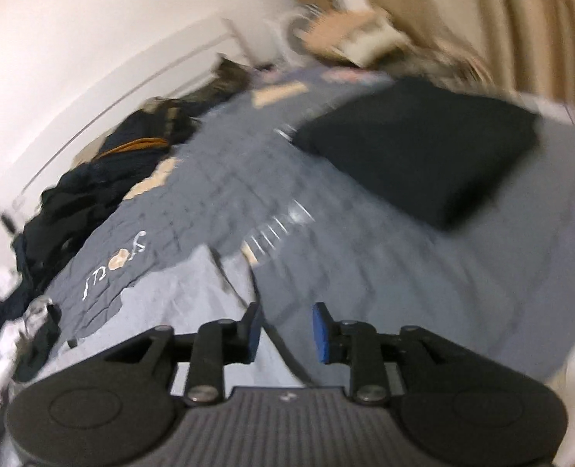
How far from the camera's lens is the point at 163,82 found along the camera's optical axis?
4.747ft

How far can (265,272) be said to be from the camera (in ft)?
1.085

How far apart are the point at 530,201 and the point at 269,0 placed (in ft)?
6.708

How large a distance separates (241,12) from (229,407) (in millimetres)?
2085

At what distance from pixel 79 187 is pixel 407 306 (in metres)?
0.998

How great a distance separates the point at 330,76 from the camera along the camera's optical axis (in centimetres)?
83.1

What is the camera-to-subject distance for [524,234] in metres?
0.214

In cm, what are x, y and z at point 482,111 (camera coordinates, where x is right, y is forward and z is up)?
(24.2, 27.3, 15.4)

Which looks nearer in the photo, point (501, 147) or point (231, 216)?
point (501, 147)

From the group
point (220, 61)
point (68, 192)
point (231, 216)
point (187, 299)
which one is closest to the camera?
point (187, 299)

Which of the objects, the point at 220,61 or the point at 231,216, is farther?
the point at 220,61

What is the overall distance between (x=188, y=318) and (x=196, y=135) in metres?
0.826

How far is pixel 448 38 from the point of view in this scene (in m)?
0.918

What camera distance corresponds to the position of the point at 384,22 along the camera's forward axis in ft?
3.659

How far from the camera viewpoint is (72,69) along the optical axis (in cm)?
116.0

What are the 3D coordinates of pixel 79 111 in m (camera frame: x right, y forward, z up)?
(-1.255, 1.291, 0.751)

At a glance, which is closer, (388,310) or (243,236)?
(388,310)

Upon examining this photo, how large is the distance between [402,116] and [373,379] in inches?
13.46

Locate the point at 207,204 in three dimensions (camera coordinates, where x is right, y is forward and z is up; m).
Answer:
(-0.147, 0.516, 0.054)

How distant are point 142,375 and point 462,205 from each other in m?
0.285

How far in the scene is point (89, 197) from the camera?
76.7 centimetres

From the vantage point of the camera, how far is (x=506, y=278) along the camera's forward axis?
0.200 m

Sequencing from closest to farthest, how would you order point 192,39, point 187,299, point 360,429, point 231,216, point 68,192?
point 360,429 < point 187,299 < point 231,216 < point 68,192 < point 192,39
